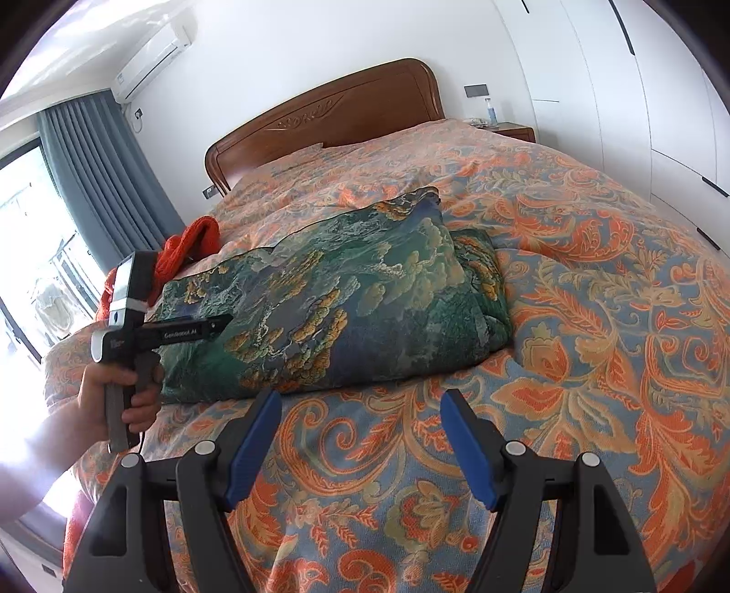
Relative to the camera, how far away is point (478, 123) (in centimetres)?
147.9

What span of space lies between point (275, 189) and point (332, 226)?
1193 mm

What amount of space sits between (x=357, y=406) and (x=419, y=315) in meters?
0.088

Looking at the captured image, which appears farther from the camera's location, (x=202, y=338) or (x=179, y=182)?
(x=179, y=182)

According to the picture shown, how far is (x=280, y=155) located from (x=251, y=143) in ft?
0.888

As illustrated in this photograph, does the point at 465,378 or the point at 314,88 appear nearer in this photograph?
the point at 465,378

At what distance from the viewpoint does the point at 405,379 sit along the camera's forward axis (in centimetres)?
22.6

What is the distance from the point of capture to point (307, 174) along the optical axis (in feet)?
4.142

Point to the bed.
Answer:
[593,319]

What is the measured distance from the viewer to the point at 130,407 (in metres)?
0.214

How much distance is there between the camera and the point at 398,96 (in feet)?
4.650

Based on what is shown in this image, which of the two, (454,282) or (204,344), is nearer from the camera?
(454,282)

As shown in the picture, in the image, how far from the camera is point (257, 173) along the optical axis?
5.108 feet

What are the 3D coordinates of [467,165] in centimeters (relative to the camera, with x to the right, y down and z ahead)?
(21.8, -30.3, 48.3)

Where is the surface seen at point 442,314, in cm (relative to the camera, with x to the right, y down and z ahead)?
(6.3, -0.1, 20.8)

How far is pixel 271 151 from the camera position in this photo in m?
1.695

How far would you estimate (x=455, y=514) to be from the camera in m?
0.128

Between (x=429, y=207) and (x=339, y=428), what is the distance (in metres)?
0.250
